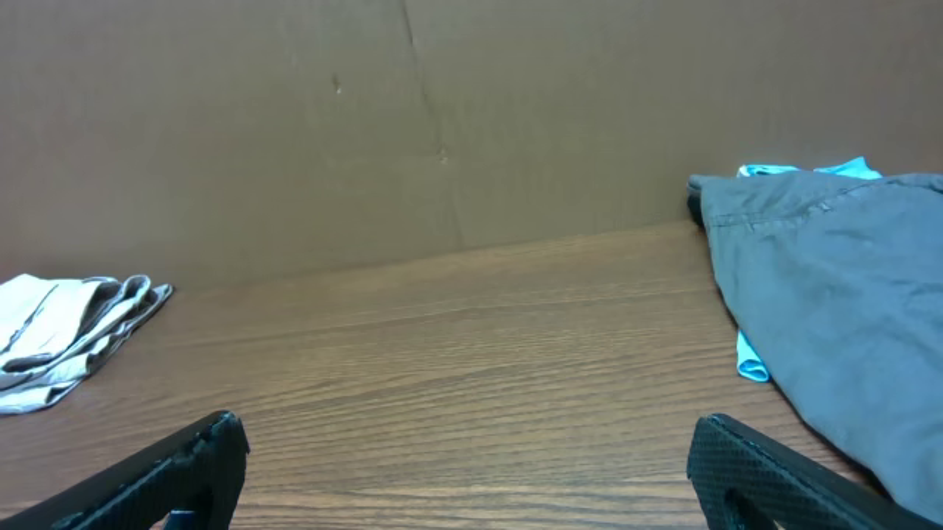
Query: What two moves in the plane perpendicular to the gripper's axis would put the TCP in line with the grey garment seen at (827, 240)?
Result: 302 mm right and 77 mm down.
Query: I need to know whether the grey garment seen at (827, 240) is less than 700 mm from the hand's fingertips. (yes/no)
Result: Yes.
